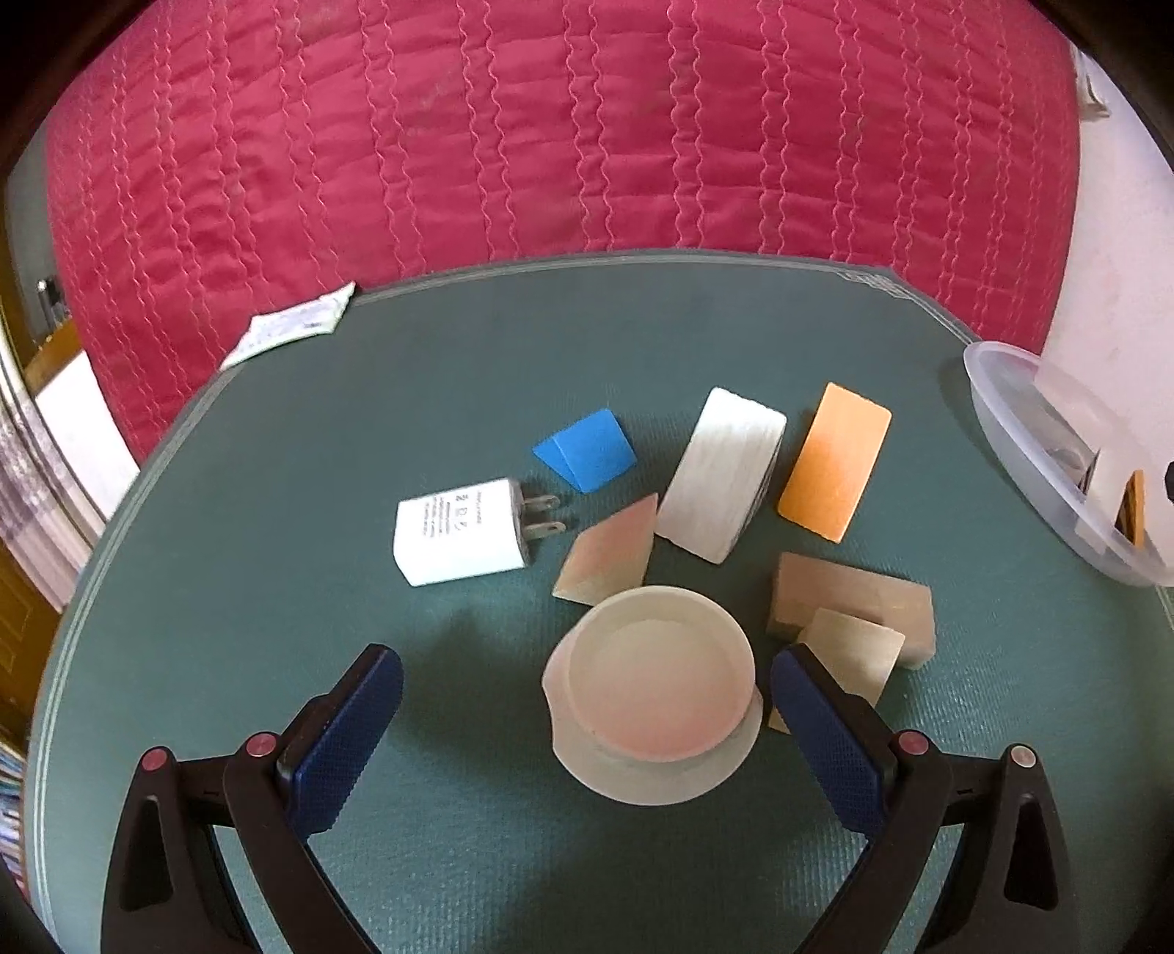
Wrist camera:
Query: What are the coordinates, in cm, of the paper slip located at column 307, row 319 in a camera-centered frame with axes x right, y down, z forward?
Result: (-28.8, -19.9, 36.3)
